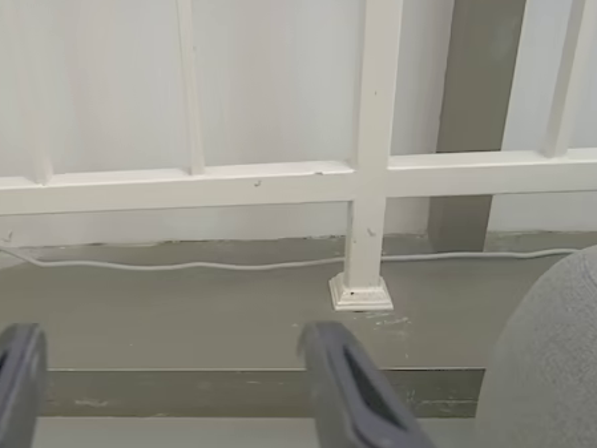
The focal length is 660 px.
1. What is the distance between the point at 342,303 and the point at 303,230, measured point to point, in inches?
About 8.9 in, straight-line.
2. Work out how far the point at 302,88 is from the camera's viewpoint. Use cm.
Around 97.6 cm.
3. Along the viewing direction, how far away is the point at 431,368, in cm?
Its depth is about 73.7 cm.
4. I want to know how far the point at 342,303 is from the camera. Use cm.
Depth: 83.4 cm.
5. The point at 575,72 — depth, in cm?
It's 75.7 cm away.
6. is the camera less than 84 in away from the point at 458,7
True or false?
True.
